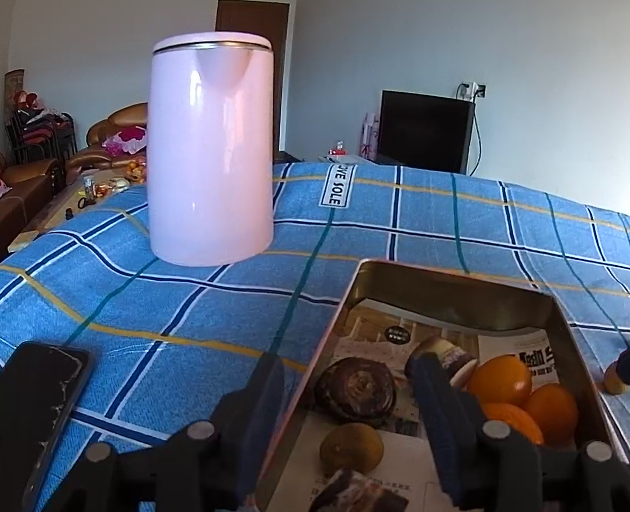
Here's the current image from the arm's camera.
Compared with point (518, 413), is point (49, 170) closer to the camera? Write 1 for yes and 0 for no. 0
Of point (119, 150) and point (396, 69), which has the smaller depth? point (396, 69)
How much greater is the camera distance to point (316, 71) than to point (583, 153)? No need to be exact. 2.2 m
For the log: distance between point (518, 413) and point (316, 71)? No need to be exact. 3.8 m
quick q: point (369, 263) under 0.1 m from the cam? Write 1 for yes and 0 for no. 0
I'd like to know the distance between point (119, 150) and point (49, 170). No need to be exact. 0.7 m
